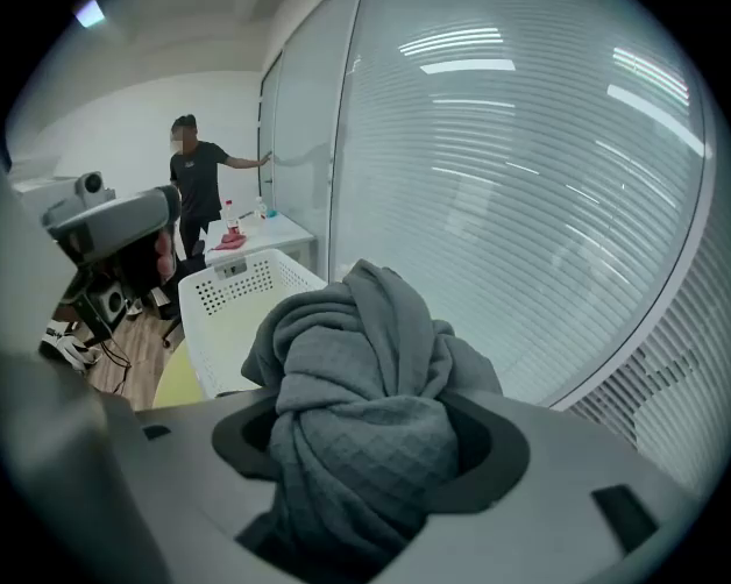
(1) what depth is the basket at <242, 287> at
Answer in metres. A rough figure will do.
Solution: approximately 0.41 metres
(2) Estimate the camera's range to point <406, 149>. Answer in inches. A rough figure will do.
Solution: approximately 17 inches
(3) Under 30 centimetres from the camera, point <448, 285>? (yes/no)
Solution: no
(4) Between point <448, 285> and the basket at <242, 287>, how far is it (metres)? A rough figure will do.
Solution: approximately 0.56 metres
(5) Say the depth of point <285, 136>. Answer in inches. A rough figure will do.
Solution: approximately 38 inches
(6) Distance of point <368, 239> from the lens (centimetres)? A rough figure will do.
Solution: approximately 68 centimetres
